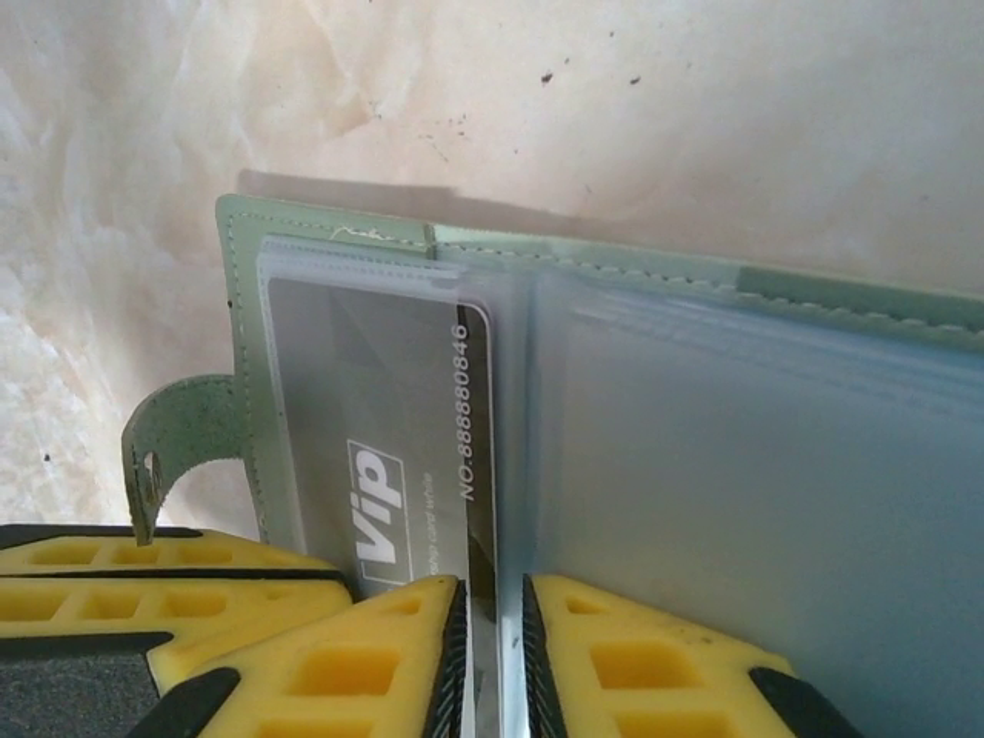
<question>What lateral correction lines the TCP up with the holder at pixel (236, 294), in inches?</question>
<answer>2.1 inches to the left or so.</answer>
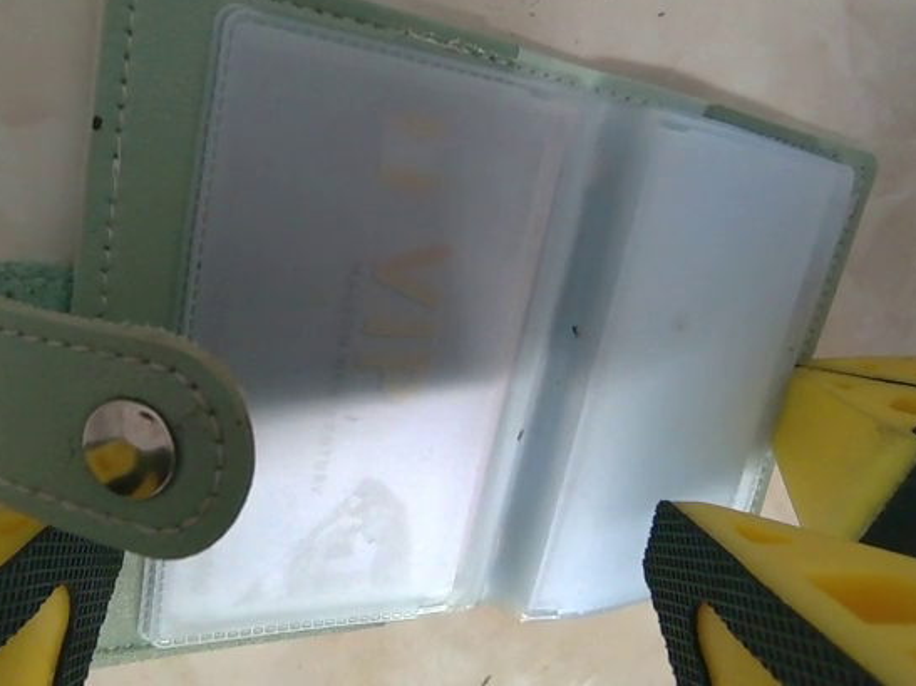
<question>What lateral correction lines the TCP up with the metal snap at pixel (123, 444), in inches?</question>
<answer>1.0 inches to the left or so.</answer>
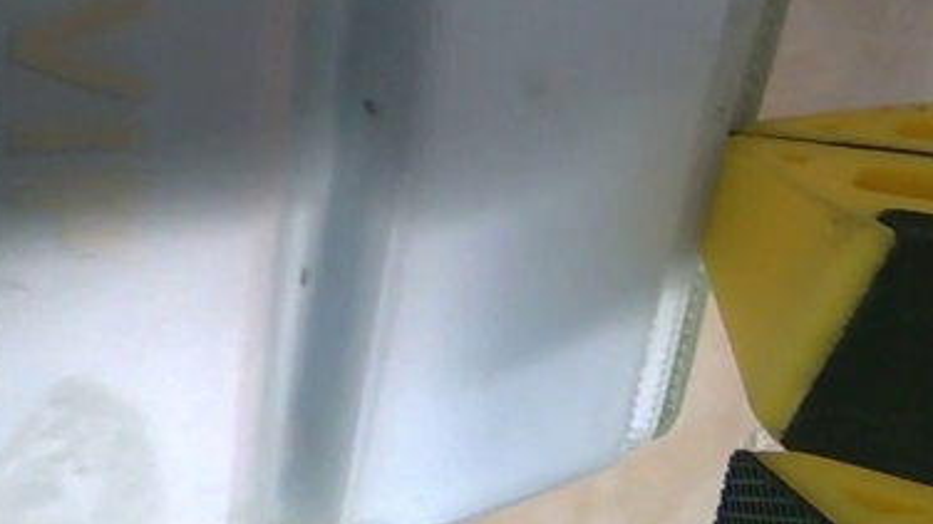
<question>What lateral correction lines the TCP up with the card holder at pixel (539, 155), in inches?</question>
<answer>1.0 inches to the right or so.</answer>
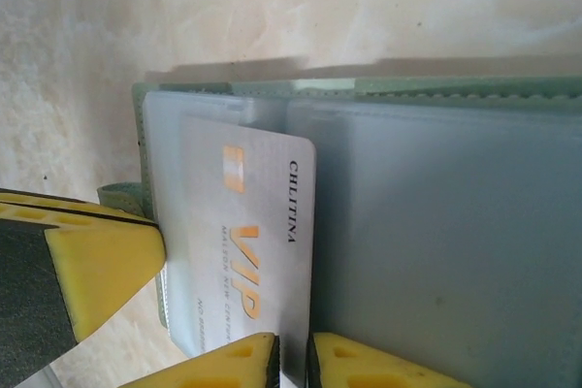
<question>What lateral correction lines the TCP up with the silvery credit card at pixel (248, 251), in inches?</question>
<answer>0.5 inches to the left or so.</answer>
